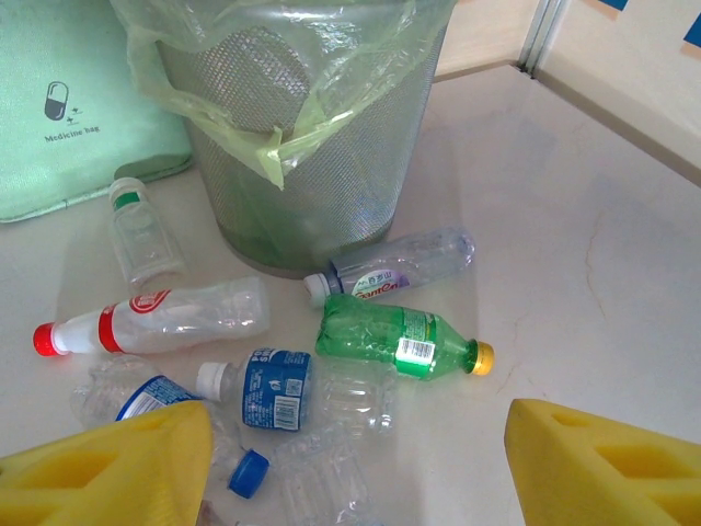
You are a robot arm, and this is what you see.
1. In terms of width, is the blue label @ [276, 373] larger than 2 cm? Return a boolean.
true
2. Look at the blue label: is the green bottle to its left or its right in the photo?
right
